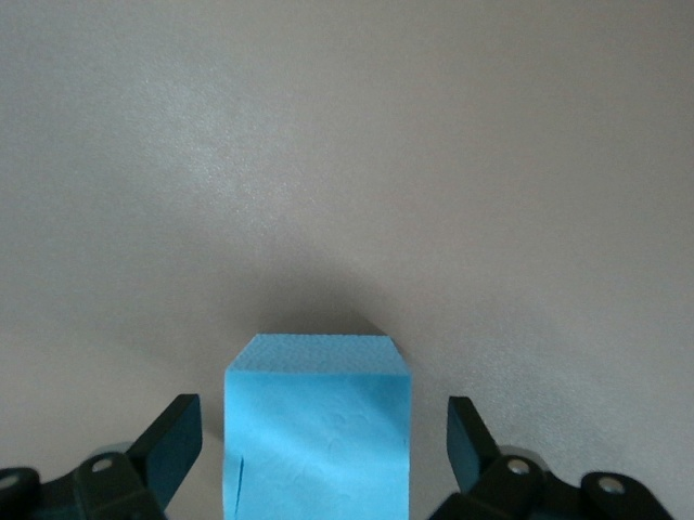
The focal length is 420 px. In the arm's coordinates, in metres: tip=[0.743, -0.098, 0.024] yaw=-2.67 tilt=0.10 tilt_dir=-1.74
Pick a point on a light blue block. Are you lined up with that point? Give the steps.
Light blue block: pixel (317, 405)
Spot straight below the gripper: (324, 423)
Error right in the image ≈ -0.001 m
Error up in the image ≈ 0.018 m
Image right, in the arm's axes = (cos(yaw), sin(yaw)) = (cos(-2.67), sin(-2.67)) = (-0.891, -0.454)
Image up, in the arm's axes = (-sin(yaw), cos(yaw)) = (0.454, -0.891)
Move = error right × image right + error up × image up = -0.001 × (-0.891, -0.454) + 0.018 × (0.454, -0.891) = (0.009, -0.016) m
New position = tip + move = (0.743, -0.098) + (0.009, -0.016) = (0.752, -0.114) m
Distance to move = √(0.009² + (-0.016)²) = 0.018 m
Lined up (within 0.02 m)? 0.018 < 0.02, so yes
